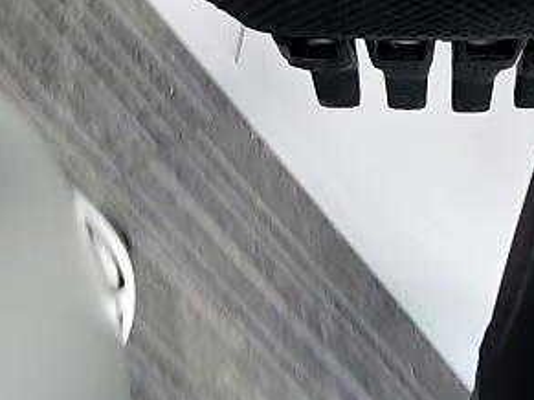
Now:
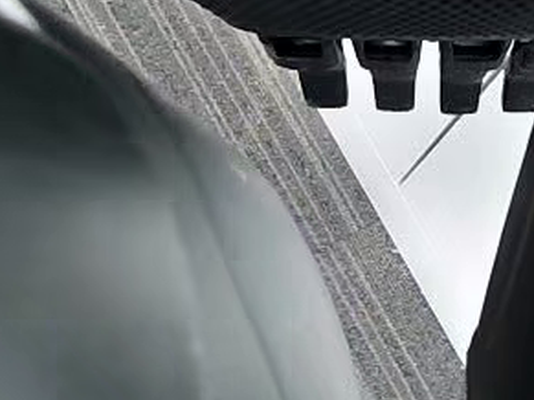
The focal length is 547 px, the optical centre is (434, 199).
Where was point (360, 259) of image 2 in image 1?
[219, 144]
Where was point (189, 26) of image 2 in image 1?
out of view
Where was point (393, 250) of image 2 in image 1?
[252, 131]
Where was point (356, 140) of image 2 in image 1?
[187, 23]
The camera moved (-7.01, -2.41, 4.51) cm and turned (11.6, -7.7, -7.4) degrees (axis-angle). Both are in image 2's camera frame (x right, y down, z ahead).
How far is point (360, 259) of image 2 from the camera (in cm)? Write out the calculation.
In image 1: (219, 144)
Lens distortion: small
Without the rotation = (219, 144) rotated by (-11.6, 7.7, 7.4) degrees = (302, 234)
Parallax in x = 302 − 360 = -58 px
Pixels from centre = 302 − 434 = -132 px
Depth = (focal length × move right − pixels from centre × move ahead) / parallax = (547 × (-7.01) − (-132) × 4.51) / (-58) = (-3834.47 − (-595.32)) / (-58) = -3239.15 / (-58) = 55.8 cm
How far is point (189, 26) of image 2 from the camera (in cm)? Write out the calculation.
In image 1: out of view, so can't triangulate
Estimated depth ≈ 57.0 cm
